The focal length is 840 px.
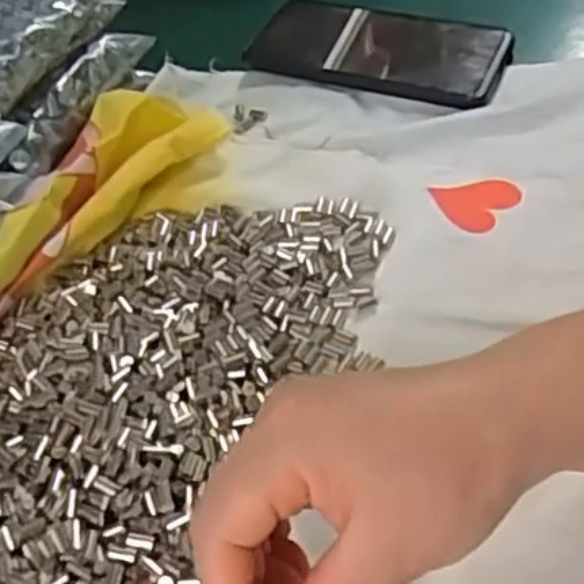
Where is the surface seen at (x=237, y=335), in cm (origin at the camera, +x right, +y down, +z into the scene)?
(-2.6, 1.9, 39.8)

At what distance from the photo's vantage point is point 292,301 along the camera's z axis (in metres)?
0.41

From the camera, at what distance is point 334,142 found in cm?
49.0

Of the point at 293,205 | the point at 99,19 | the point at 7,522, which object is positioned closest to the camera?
the point at 7,522

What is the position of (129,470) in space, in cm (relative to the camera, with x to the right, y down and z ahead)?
(-6.7, 7.2, 35.2)

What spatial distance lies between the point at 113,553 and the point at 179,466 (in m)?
0.04

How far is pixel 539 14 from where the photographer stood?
556mm

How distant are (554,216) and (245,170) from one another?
6.83 inches

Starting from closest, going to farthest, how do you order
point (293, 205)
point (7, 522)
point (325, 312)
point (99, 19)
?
point (7, 522) < point (325, 312) < point (293, 205) < point (99, 19)

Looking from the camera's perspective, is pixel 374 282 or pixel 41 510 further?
pixel 374 282

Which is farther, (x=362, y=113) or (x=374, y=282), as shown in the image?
(x=362, y=113)

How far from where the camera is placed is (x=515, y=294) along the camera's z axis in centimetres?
40.1

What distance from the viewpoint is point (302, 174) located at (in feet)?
1.55

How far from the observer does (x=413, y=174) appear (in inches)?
18.26

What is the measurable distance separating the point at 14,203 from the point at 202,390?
14.4 centimetres

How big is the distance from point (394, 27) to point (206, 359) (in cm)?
27.4

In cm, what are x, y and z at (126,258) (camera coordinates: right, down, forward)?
(-8.8, -1.9, 44.3)

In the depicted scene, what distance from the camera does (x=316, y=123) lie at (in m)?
0.51

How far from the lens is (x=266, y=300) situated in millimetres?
412

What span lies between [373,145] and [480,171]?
0.06 meters

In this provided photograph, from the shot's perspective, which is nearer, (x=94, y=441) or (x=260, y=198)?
(x=94, y=441)

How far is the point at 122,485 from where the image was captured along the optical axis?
13.72 inches

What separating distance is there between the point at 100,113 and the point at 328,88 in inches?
5.72
